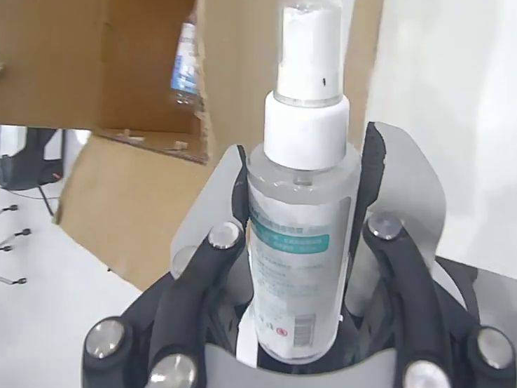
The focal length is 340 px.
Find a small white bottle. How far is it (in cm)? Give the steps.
Position in the image: (306, 167)
Edge pixels: (249, 179), (359, 179)
Span in the image = 359 - 249 = 110 px
True span: about 3.4 cm
Depth = focal length * true span / span in the image = 340 * 3.4 / 110 = 10.5 cm
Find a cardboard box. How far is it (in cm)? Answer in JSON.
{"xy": [104, 41], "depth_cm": 41.6}
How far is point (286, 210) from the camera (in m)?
0.10
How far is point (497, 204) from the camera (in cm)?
30.5
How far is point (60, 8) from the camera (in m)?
0.38
